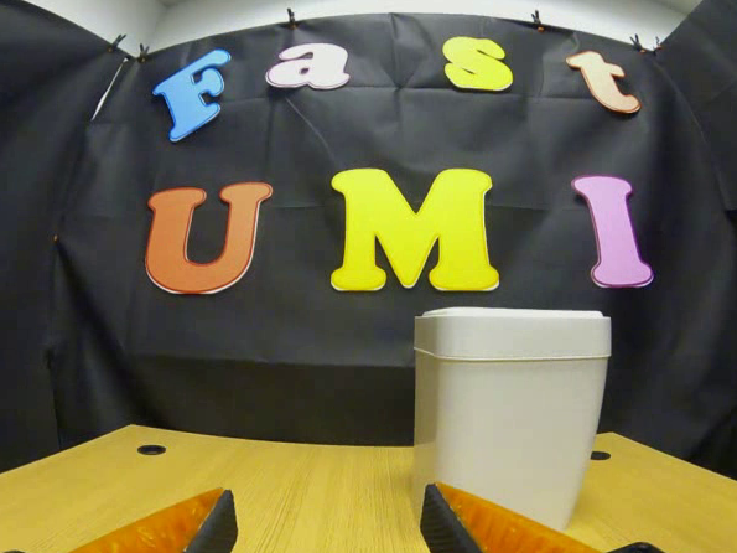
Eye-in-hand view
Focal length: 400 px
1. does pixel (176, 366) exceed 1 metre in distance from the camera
no
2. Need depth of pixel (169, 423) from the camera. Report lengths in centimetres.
70.1 centimetres
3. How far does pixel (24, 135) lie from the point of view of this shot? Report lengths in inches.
23.8 inches
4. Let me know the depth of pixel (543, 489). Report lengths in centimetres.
31.3 centimetres
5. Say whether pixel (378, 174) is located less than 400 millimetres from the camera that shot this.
no
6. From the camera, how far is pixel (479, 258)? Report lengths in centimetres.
78.2 centimetres
